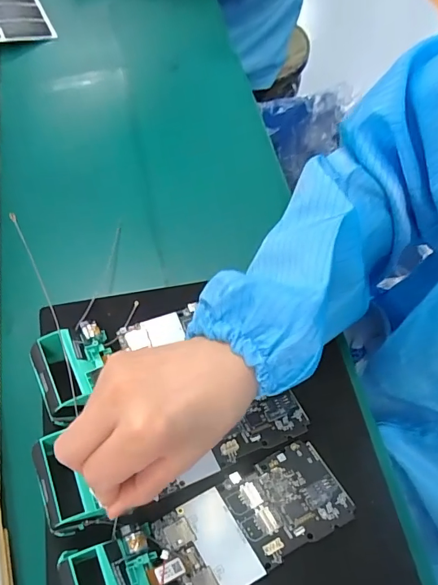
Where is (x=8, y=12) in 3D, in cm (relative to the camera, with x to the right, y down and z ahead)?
(-28.2, -34.2, 65.9)

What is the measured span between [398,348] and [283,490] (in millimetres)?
139

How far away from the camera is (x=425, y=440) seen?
1.054 ft

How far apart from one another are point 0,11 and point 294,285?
629 millimetres

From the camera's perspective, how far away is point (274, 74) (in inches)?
38.71

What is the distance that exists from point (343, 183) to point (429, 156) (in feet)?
0.161

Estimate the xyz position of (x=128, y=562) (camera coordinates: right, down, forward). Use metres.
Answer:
(-0.056, 0.169, 0.223)

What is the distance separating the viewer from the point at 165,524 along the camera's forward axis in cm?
25.7

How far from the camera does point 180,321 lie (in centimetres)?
36.6

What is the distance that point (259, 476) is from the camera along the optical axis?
0.283 m

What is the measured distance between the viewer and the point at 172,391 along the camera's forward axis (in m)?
0.210

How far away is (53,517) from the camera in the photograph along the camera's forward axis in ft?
0.781

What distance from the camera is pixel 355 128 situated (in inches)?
12.73

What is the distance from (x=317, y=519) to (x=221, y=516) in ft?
0.219

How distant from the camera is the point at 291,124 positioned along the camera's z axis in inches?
33.24

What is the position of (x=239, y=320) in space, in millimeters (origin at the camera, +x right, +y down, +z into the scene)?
(11, 21, 252)

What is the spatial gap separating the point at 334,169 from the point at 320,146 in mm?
537

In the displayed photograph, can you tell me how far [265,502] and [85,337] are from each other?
7.34 inches
